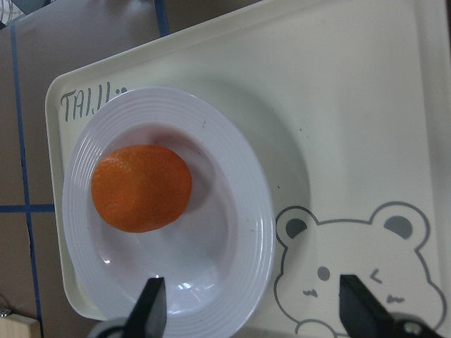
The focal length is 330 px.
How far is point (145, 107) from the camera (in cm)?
27.3
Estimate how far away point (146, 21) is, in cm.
30.9
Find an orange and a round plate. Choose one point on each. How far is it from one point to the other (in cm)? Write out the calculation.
Orange: pixel (141, 182), depth ≈ 24.1 cm
Round plate: pixel (212, 256), depth ≈ 28.8 cm
Difference across the image ≈ 8.3 cm
Depth difference = 28.8 − 24.1 = 4.7 cm
Distance = √(difference across the image² + depth difference²) = √(8.3² + 4.7²) = 9.5 cm
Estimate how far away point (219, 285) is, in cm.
27.7
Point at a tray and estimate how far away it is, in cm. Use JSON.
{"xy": [334, 87], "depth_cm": 23.1}
